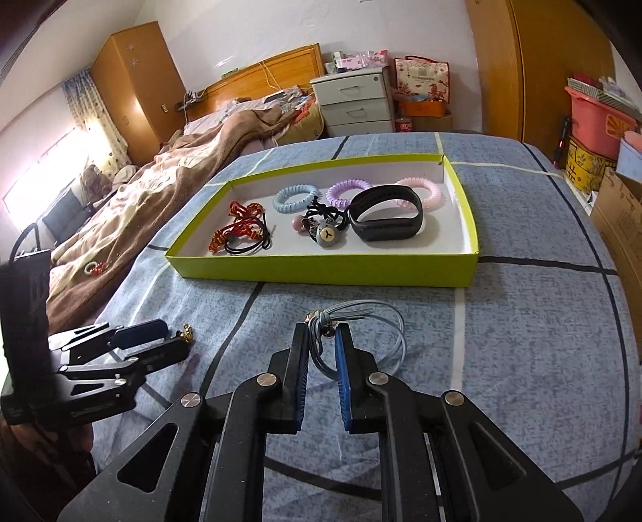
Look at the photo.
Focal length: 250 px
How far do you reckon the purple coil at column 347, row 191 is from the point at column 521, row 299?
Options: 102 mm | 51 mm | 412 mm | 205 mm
205 mm
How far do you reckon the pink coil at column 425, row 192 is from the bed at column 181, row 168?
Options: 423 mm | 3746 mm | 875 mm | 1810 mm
875 mm
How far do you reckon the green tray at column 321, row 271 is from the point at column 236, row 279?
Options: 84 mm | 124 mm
84 mm
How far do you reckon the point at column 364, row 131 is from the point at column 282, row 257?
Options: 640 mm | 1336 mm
1336 mm
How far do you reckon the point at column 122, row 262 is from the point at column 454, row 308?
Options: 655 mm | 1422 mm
655 mm
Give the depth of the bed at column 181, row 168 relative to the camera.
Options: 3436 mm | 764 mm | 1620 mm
764 mm
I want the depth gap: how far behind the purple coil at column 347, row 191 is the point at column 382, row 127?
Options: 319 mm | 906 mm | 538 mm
906 mm
